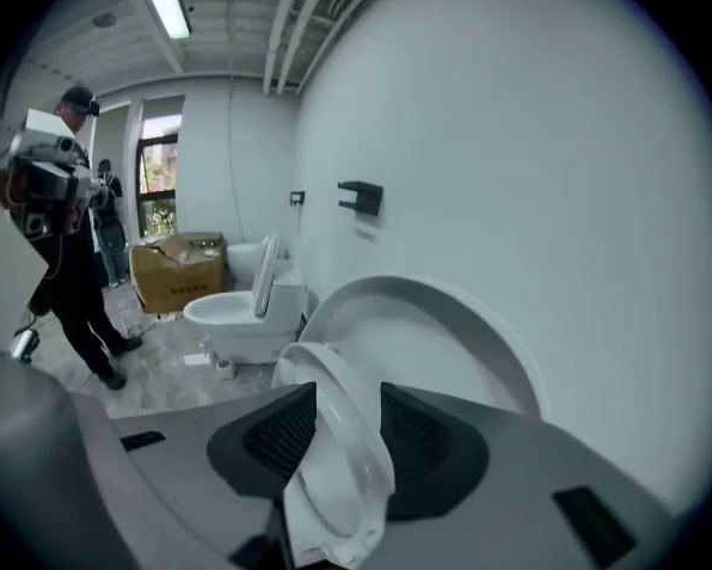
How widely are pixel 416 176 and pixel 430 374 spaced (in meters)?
0.46

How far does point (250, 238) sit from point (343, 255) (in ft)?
6.66

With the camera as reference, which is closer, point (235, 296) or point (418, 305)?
point (418, 305)

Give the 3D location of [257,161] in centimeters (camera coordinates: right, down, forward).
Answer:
(-120.0, -155.0, 183.1)

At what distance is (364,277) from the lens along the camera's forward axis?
7.69 inches

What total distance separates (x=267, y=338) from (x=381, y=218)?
3.138 ft

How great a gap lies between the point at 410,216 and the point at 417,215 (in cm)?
2.5

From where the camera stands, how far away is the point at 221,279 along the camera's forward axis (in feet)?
5.13

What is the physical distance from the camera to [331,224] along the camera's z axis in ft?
3.02

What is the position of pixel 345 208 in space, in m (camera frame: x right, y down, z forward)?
(-0.043, -0.341, 0.772)

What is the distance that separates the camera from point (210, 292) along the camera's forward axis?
1378 mm

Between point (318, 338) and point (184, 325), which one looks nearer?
point (318, 338)

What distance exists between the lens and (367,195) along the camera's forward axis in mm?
581

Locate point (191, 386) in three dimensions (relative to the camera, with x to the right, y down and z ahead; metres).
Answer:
(-0.974, 0.595, 0.736)

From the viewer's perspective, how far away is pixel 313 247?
1.20 meters

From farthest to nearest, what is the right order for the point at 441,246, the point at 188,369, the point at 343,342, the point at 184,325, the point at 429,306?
1. the point at 184,325
2. the point at 188,369
3. the point at 441,246
4. the point at 343,342
5. the point at 429,306

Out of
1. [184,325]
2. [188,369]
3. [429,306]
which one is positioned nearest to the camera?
[429,306]

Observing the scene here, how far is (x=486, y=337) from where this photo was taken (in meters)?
0.11

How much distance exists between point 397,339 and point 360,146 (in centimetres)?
76.6

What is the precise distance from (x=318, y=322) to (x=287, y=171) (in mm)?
2439

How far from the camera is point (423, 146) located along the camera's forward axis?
38.4 cm

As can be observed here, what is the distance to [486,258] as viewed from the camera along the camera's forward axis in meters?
0.28

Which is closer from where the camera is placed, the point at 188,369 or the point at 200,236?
the point at 188,369
